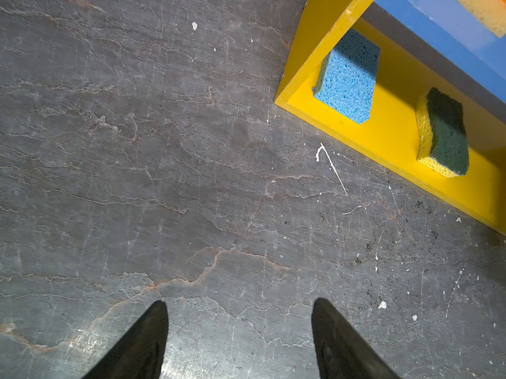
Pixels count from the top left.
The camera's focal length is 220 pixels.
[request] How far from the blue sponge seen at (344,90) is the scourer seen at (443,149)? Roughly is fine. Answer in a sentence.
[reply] Measured in 3D, the distance from the scourer seen at (443,149) to the blue sponge seen at (344,90) is 17 centimeters.
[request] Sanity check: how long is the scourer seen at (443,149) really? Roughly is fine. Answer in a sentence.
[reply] The estimate for the length of the scourer seen at (443,149) is 12 centimeters.
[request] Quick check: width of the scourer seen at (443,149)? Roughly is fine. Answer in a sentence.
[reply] The real-world width of the scourer seen at (443,149) is close to 7 centimeters.
